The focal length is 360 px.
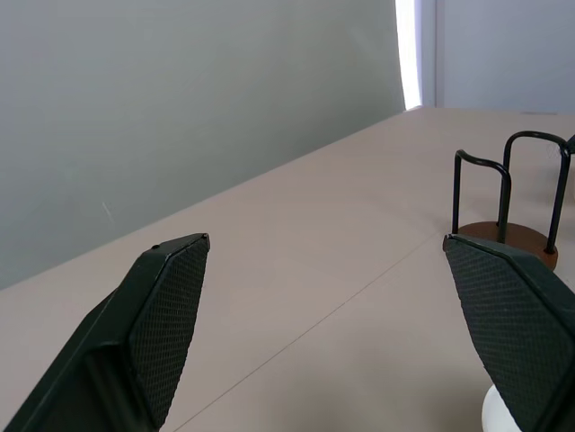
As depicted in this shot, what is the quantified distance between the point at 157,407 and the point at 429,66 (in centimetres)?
109.6

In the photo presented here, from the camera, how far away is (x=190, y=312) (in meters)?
0.09

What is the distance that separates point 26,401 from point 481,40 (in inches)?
42.42

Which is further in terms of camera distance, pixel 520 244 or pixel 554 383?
pixel 520 244

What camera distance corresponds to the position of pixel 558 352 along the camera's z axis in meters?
0.06

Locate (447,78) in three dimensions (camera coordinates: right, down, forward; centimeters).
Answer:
(44.2, -38.0, 96.4)

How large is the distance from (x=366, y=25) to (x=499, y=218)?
2.365 feet

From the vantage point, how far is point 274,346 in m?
0.32

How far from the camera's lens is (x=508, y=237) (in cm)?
36.2

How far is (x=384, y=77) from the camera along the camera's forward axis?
0.95 m

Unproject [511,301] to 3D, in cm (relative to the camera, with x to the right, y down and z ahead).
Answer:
(4.7, 1.8, 7.3)

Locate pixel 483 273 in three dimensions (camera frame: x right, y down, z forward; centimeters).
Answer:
(4.6, 1.3, 8.3)

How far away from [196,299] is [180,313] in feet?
0.04

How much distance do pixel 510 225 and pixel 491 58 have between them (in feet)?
2.25

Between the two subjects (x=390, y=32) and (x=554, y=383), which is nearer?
(x=554, y=383)

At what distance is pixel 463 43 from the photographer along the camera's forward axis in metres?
0.90

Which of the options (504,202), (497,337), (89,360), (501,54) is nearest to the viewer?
(89,360)

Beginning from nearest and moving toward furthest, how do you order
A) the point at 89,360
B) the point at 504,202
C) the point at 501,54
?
1. the point at 89,360
2. the point at 504,202
3. the point at 501,54

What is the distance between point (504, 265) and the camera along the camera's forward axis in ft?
0.25

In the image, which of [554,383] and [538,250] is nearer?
[554,383]

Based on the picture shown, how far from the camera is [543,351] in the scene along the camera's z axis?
64mm

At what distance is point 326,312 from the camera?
349mm

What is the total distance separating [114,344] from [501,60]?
1.05 m
